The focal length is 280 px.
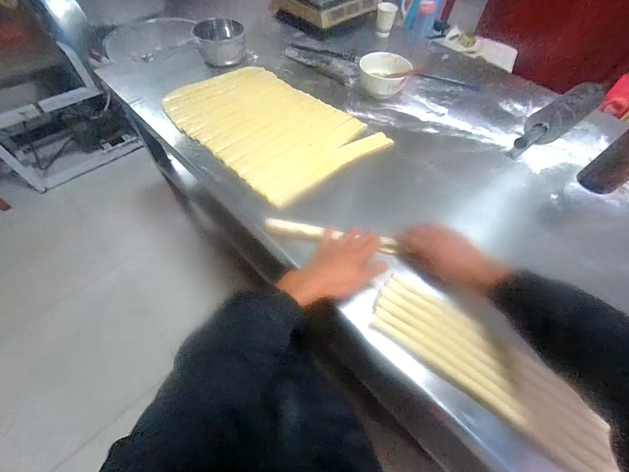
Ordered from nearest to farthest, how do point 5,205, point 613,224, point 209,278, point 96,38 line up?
point 613,224 → point 209,278 → point 96,38 → point 5,205

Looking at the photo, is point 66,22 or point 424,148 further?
point 66,22

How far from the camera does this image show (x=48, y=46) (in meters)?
1.310

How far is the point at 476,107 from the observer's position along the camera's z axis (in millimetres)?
849

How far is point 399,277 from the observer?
488 mm

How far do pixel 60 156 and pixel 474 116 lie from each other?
2.252m

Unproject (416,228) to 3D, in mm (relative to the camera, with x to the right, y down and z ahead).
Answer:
(185, -14, 508)

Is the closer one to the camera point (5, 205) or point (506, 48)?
point (506, 48)

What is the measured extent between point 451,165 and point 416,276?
35.0 cm

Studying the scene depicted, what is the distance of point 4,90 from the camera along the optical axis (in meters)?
1.357

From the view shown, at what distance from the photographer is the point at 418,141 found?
0.731 metres

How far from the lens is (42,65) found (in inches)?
53.80

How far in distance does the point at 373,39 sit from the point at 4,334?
1.843 meters

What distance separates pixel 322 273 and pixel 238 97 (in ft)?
2.084

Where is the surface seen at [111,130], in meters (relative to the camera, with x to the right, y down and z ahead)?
(-1.324, -0.689, 1.809)

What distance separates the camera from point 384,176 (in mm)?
653

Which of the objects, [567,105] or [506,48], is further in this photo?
[506,48]

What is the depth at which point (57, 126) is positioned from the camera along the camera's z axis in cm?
160.4

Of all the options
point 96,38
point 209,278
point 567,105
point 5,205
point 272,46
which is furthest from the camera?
point 5,205

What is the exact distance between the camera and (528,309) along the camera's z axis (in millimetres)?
359

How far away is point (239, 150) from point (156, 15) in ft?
6.690

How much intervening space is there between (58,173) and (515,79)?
2.457 meters

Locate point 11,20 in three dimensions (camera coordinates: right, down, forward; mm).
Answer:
(-1267, -900, 1164)
